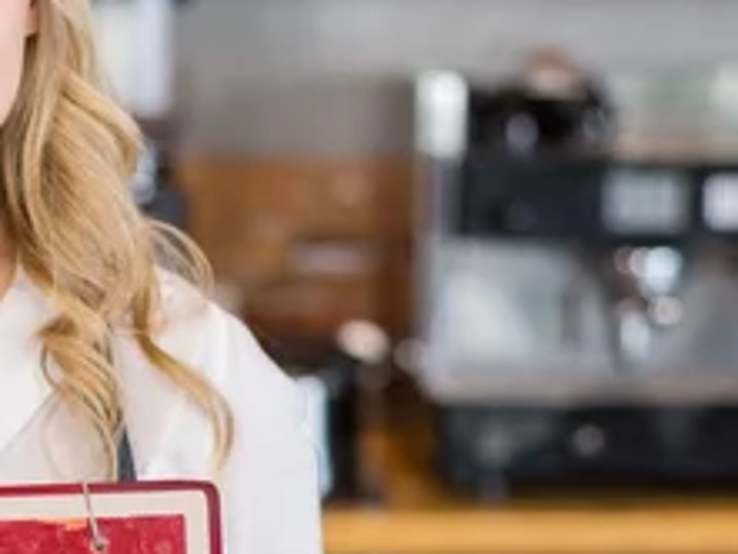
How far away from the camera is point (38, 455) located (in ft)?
4.97

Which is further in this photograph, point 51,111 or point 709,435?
point 709,435

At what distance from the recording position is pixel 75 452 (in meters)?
1.52

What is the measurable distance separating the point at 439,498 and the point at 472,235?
0.40 meters

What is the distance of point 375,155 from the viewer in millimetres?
4288

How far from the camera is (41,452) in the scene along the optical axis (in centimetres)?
152

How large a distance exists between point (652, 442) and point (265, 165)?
1125 millimetres

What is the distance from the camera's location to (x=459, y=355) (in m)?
3.66

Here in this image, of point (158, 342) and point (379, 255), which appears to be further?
point (379, 255)

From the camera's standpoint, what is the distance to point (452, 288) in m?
3.68

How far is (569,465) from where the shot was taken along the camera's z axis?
341 cm

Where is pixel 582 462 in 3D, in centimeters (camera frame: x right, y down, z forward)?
(31, 27, 341)

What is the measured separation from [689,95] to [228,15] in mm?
877

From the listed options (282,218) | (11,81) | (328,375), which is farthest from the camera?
(282,218)

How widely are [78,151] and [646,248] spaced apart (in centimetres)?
210

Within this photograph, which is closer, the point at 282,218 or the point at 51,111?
the point at 51,111

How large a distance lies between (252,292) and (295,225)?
0.50ft

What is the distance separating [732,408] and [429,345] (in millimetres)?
486

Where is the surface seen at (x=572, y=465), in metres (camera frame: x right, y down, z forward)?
(0.30, 0.27, 3.41)

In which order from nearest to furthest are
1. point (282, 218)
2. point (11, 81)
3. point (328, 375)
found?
point (11, 81) < point (328, 375) < point (282, 218)

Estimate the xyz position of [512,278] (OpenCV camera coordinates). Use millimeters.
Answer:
(226, 3, 3694)

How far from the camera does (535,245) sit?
3.61 m

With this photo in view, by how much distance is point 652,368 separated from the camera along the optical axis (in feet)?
12.2
